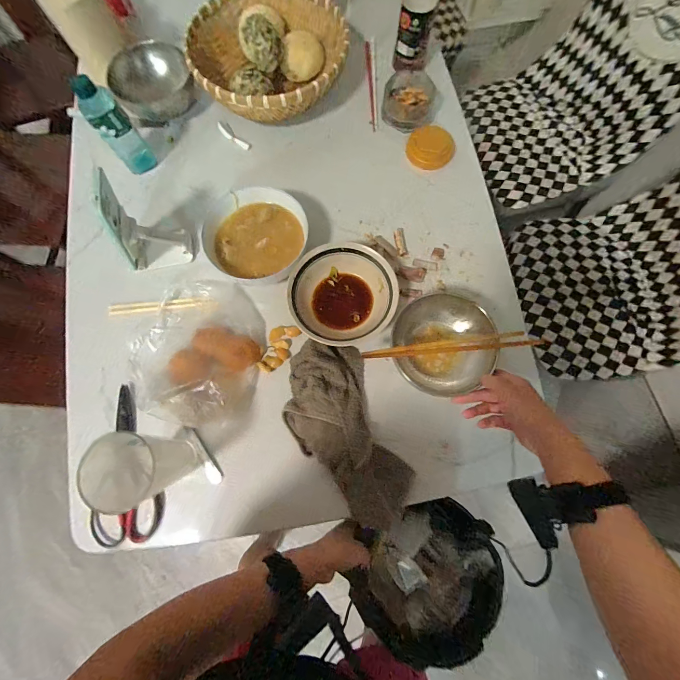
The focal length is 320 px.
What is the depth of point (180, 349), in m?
0.498
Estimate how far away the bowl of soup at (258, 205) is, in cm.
56.4
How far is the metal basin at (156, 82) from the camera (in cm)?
64.5
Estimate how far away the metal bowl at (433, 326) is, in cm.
49.8
